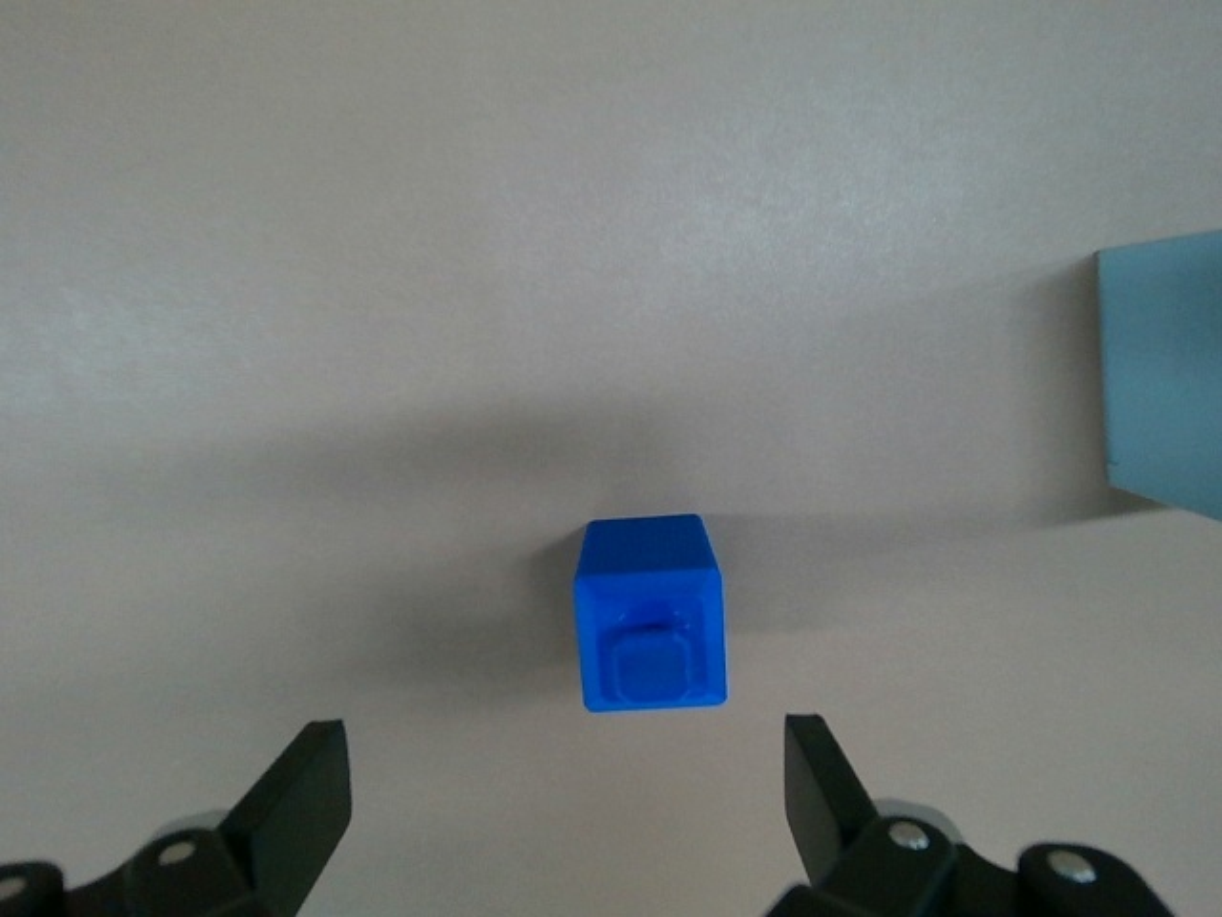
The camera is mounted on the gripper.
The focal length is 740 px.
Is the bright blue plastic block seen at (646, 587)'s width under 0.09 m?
Yes.

